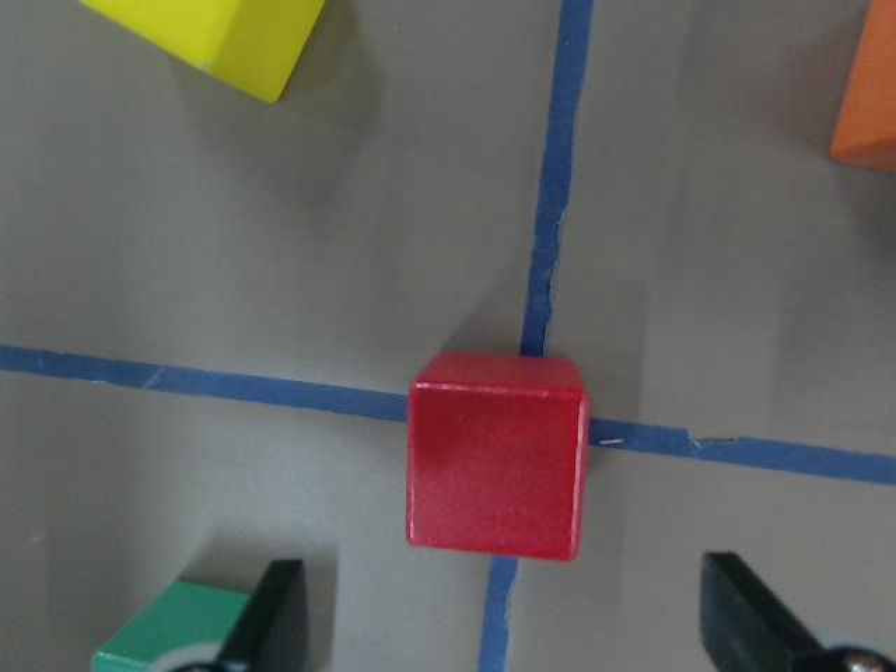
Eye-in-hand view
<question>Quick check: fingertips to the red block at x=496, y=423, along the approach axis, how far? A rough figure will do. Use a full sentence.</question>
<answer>The approach-axis offset between the TCP and the red block at x=496, y=423 is 1 inch.</answer>
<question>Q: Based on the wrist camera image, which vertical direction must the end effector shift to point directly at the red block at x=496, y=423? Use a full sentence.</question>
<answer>In the gripper's camera frame, the direction toward the red block at x=496, y=423 is up.</answer>
